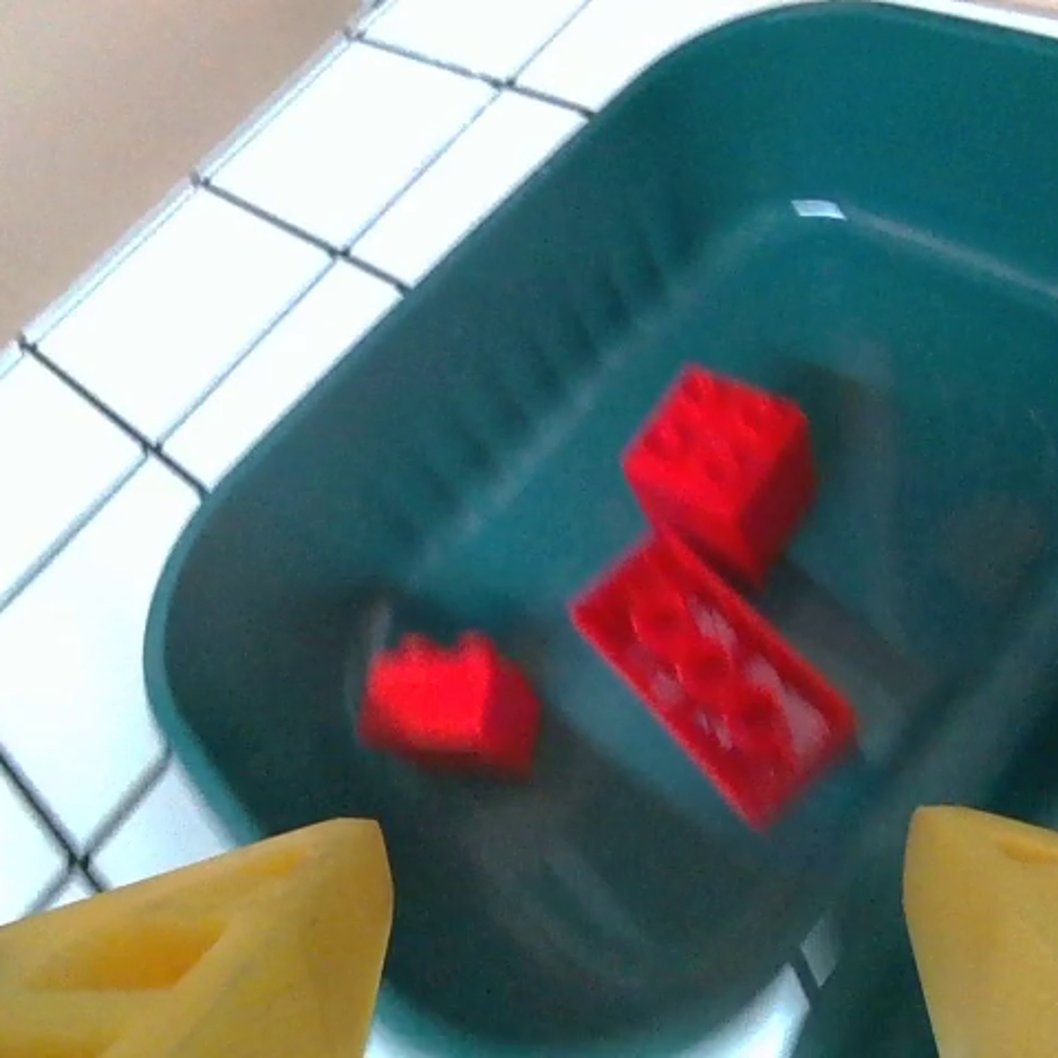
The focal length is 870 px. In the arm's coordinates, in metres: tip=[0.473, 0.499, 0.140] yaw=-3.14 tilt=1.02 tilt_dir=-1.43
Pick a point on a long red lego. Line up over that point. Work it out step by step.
Long red lego: at (759, 717)
Where the gripper would land: (755, 957)
Offset right in the image ≈ 0.008 m
Offset up in the image ≈ 0.045 m
Image right, in the arm's axes = (cos(yaw), sin(yaw)) = (cos(-3.14), sin(-3.14)) = (-1.000, -0.002)
Image up, in the arm's axes = (-sin(yaw), cos(yaw)) = (0.002, -1.000)
Move = offset right × image right + offset up × image up = 0.008 × (-1.000, -0.002) + 0.045 × (0.002, -1.000) = (-0.008, -0.045) m
New position = tip + move = (0.473, 0.499) + (-0.008, -0.045) = (0.465, 0.454) m
Length of the move = √((-0.008)² + (-0.045)²) = 0.046 m
Lined up to begin with (within 0.02 m)? 0.046 ≥ 0.02, so no
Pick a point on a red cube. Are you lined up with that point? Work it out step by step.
Red cube: at (719, 468)
Where the gripper would land: (755, 957)
Offset right in the image ≈ 0.005 m, after correcting for the viewing angle (in raw pixels, the point is left of the landing spot)
Offset up in the image ≈ 0.097 m
Image right, in the arm's axes = (cos(yaw), sin(yaw)) = (cos(-3.14), sin(-3.14)) = (-1.000, -0.002)
Image up, in the arm's axes = (-sin(yaw), cos(yaw)) = (0.002, -1.000)
Move = offset right × image right + offset up × image up = 0.005 × (-1.000, -0.002) + 0.097 × (0.002, -1.000) = (-0.005, -0.097) m
New position = tip + move = (0.473, 0.499) + (-0.005, -0.097) = (0.468, 0.402) m
Length of the move = √((-0.005)² + (-0.097)²) = 0.097 m
Lined up (within 0.02 m)? 0.097 ≥ 0.02, so no
